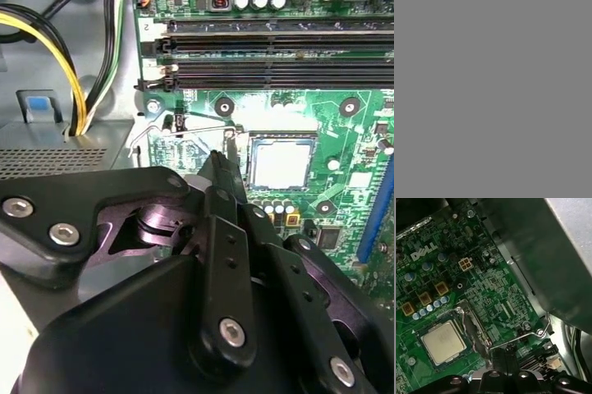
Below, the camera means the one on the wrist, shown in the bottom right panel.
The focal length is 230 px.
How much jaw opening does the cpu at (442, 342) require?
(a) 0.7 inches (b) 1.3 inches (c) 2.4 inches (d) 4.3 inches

b

